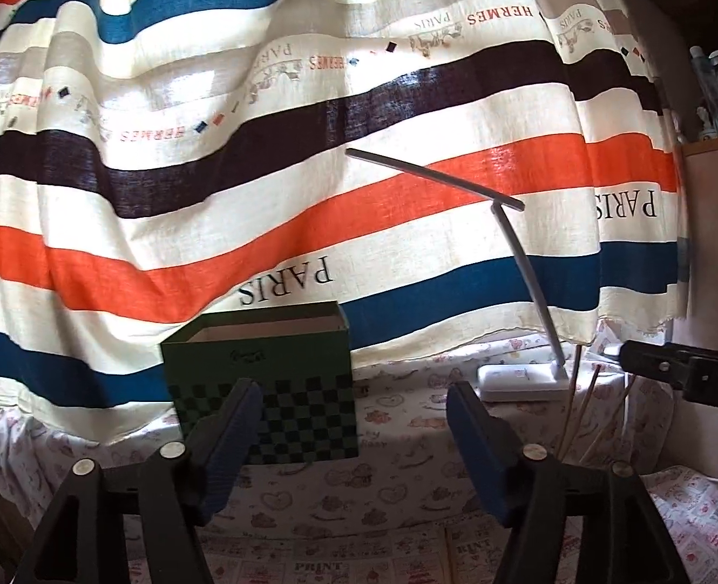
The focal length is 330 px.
d_depth(the desk lamp near x=520, y=380, the green checkered box near x=271, y=396):
10 cm
lens-to-surface at x=312, y=296 distance:
42 cm
the surface at x=505, y=462 depth (from camera):
7 cm
the surface at x=630, y=270 z-depth:
34 cm
